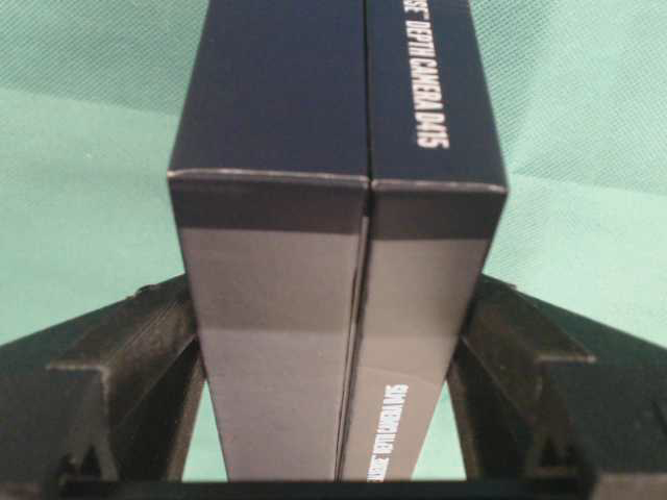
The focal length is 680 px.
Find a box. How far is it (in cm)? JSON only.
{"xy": [269, 176], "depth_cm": 8.9}
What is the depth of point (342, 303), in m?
0.112
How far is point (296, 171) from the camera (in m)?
0.089
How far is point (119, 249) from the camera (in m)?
0.262
